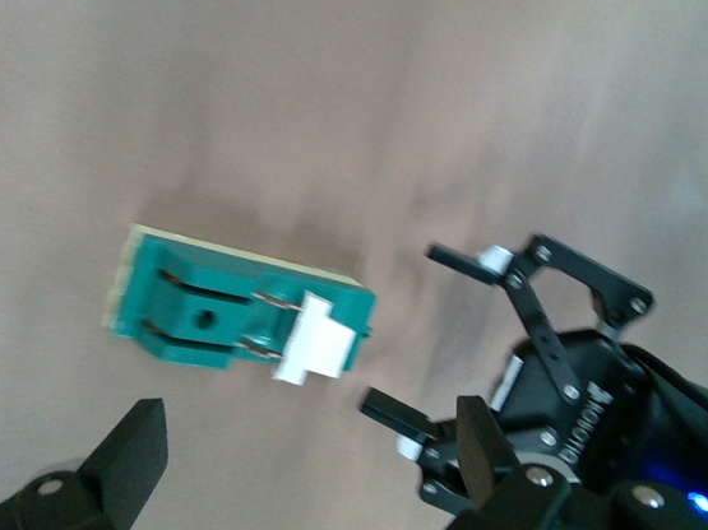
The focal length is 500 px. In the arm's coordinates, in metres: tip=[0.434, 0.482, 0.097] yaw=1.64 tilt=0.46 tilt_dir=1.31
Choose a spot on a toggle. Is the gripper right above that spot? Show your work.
Toggle: at (313, 347)
Spot straight below the gripper: (257, 326)
Offset right in the image ~ 0.028 m
Offset up in the image ~ -0.019 m
Image right, in the arm's axes = (cos(yaw), sin(yaw)) = (cos(1.64), sin(1.64)) = (-0.069, 0.998)
Image up, in the arm's axes = (-sin(yaw), cos(yaw)) = (-0.998, -0.069)
Move = offset right * image right + offset up * image up = 0.028 * (-0.069, 0.998) + (-0.019) * (-0.998, -0.069) = (0.017, 0.029) m
New position = tip + move = (0.434, 0.482) + (0.017, 0.029) = (0.451, 0.511) m
Distance to move = sqrt(0.017**2 + 0.029**2) = 0.034 m
Lined up (within 0.02 m)? 0.034 >= 0.02, so no
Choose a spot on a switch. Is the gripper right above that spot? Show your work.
Switch: at (226, 308)
Spot straight below the gripper: (257, 326)
Offset right in the image ~ -0.016 m
Offset up in the image ~ 0.017 m
Image right, in the arm's axes = (cos(yaw), sin(yaw)) = (cos(1.64), sin(1.64)) = (-0.069, 0.998)
Image up, in the arm's axes = (-sin(yaw), cos(yaw)) = (-0.998, -0.069)
Move = offset right * image right + offset up * image up = -0.016 * (-0.069, 0.998) + 0.017 * (-0.998, -0.069) = (-0.016, -0.017) m
New position = tip + move = (0.434, 0.482) + (-0.016, -0.017) = (0.418, 0.465) m
Distance to move = sqrt((-0.016)**2 + (-0.017)**2) = 0.023 m
Lined up (within 0.02 m)? 0.023 >= 0.02, so no
